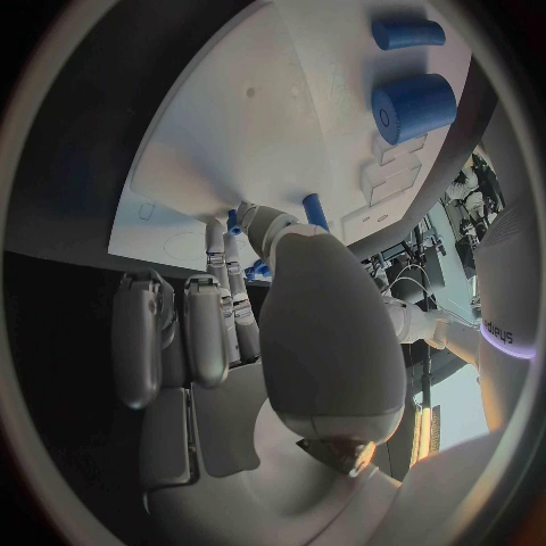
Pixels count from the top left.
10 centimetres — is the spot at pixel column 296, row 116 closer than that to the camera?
Yes
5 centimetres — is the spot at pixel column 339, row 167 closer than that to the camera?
No
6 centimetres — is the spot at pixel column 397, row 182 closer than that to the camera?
No
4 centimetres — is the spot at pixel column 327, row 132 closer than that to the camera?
No
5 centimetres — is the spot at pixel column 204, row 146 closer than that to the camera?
No
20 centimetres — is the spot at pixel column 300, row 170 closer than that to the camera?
Yes
